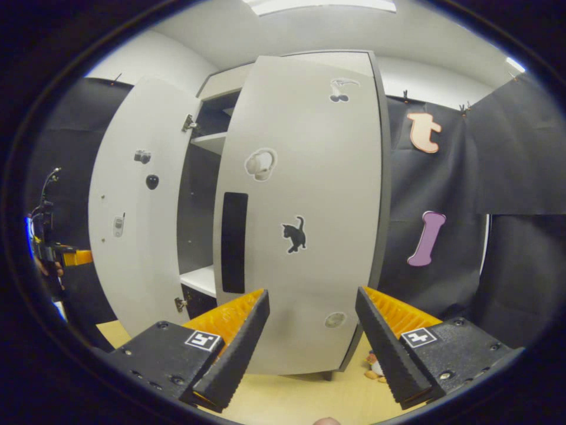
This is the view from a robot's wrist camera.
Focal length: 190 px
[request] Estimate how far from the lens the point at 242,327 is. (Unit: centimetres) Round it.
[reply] 9 cm
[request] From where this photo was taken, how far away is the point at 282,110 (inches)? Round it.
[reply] 11 in
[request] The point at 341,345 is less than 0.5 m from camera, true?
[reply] yep
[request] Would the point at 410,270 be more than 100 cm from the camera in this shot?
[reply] nope
